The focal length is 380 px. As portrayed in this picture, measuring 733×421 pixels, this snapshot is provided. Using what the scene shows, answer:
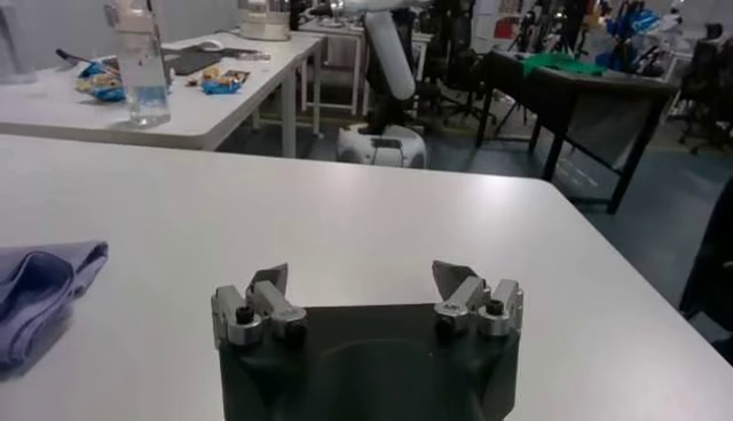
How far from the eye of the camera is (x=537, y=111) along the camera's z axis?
2207 mm

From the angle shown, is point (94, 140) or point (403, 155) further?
point (403, 155)

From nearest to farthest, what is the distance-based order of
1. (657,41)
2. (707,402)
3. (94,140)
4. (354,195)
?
(707,402) → (354,195) → (94,140) → (657,41)

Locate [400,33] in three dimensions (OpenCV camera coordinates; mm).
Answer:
(166, -1017, 2126)

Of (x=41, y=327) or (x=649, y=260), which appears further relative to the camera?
(x=649, y=260)

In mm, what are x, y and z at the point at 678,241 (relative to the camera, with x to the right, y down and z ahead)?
(1747, 154, 2134)

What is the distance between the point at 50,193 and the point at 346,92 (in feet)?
13.838

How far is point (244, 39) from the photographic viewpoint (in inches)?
78.22

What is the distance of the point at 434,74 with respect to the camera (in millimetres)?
3656

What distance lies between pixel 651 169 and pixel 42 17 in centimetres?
418.4

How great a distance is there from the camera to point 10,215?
410mm

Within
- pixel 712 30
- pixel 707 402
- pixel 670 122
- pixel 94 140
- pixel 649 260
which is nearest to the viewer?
pixel 707 402

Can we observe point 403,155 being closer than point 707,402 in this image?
No

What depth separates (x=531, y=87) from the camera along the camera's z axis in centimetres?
224.8

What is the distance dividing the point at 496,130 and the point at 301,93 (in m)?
1.993

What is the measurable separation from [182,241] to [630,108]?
2.460 m

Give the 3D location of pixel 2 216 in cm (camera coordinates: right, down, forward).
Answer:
(-39.6, 0.2, 40.6)

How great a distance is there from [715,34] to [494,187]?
5.012 metres

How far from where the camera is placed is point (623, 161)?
7.190ft

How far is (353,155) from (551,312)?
200.2cm

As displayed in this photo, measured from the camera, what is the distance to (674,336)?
33.4 centimetres

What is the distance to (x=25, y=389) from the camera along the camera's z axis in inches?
9.61

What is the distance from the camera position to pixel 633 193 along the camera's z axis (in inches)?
104.46
